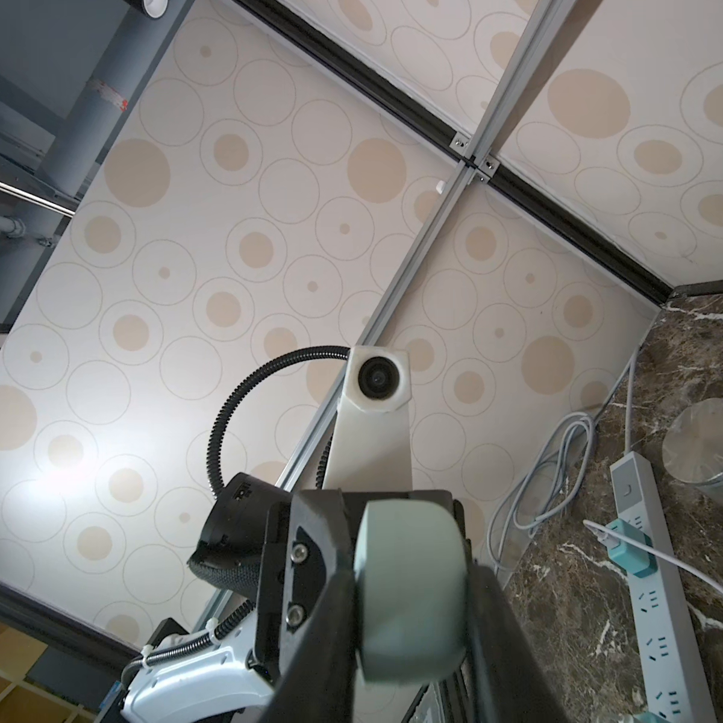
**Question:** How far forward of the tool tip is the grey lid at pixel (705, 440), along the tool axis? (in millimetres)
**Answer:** The axial distance from the jaws to the grey lid at pixel (705, 440) is 190 mm.

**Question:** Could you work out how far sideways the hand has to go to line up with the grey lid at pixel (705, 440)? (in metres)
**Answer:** The left/right gap between the gripper fingers and the grey lid at pixel (705, 440) measures 0.222 m right.

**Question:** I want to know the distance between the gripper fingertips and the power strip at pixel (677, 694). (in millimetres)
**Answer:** The distance from the fingertips to the power strip at pixel (677, 694) is 414 mm.

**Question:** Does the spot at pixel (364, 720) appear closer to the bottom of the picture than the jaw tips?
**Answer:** Yes.

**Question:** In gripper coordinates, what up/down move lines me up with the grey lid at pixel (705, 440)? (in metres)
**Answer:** In the end effector's frame, the vertical correction needed to align with the grey lid at pixel (705, 440) is 0.102 m down.

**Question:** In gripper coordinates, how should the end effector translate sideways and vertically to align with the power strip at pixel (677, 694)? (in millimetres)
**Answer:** To center the power strip at pixel (677, 694) on the tool axis, the gripper moves 231 mm right and 316 mm down.

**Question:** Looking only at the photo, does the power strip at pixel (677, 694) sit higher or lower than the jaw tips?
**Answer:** The power strip at pixel (677, 694) is lower in the photo.

